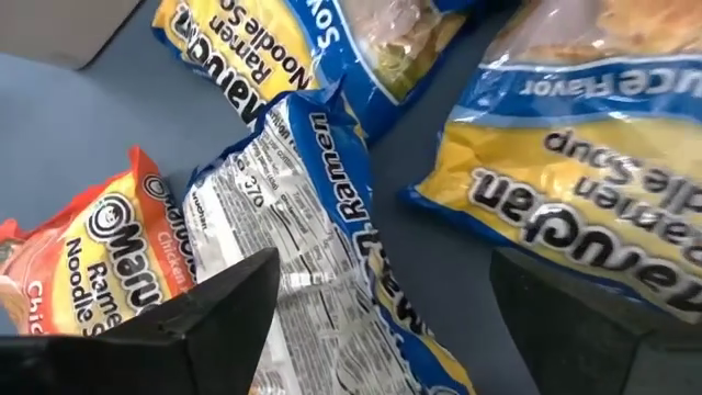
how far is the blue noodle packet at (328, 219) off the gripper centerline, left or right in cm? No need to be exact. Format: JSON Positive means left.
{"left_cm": 2}
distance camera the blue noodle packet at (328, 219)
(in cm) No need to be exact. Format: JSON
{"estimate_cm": 12}
